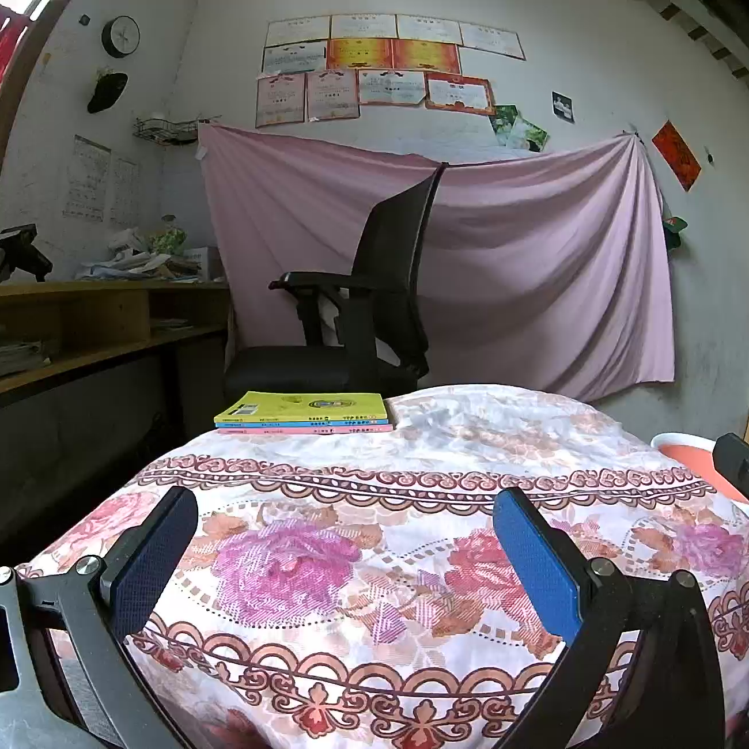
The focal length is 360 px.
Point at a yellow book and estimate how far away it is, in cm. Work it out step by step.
Pixel: (293, 409)
Opposite edges: (227, 408), (385, 408)
Span in the image = 385 − 227 = 158 px
True span ≈ 20.7 cm
Distance = focal length × true span ÷ span in the image = 360 × 20.7 ÷ 158 = 47.2 cm
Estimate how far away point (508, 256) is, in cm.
109.2
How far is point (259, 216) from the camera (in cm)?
108.1
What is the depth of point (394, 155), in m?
1.019
